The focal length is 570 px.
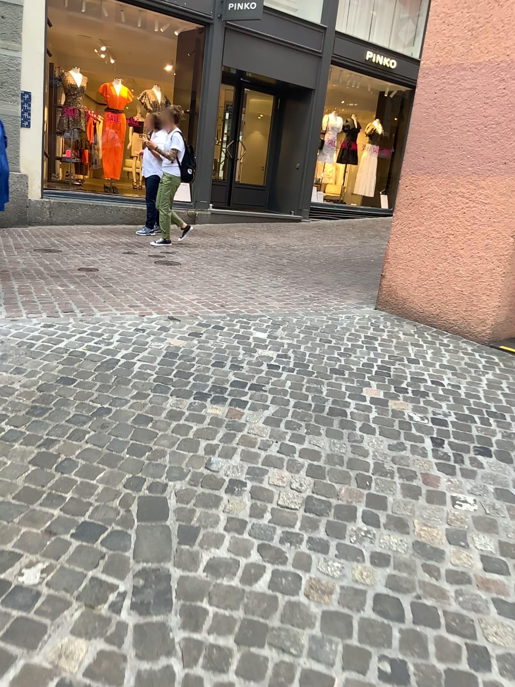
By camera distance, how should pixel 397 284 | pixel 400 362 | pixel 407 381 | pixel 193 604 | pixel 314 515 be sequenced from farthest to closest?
pixel 397 284
pixel 400 362
pixel 407 381
pixel 314 515
pixel 193 604

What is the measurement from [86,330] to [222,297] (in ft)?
4.40

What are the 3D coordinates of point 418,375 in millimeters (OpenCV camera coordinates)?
(967, 237, 3408)

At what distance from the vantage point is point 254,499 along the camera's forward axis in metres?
2.18

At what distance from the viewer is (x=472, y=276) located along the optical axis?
13.4 feet

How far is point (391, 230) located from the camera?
4.50m

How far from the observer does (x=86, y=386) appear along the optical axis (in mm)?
2857

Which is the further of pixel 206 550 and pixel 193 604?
pixel 206 550

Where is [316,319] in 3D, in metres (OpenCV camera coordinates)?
(0.45, -0.12, 4.27)

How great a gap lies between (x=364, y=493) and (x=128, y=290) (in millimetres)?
2935

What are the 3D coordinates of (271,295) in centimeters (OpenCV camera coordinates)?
(12, -34, 478)

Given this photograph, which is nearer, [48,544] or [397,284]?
[48,544]

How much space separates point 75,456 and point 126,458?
20 centimetres

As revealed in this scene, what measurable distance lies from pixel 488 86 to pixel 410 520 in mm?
3108

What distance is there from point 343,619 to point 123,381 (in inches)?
66.9

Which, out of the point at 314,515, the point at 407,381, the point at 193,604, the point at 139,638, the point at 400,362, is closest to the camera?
the point at 139,638

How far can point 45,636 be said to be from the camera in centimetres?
153

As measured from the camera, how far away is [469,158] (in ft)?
13.2

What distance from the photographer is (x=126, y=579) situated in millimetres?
1755

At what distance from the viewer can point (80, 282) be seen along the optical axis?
477 centimetres

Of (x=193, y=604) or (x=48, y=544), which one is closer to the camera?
(x=193, y=604)

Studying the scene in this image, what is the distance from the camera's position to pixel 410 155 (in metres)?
4.34

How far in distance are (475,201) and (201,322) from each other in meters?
2.10
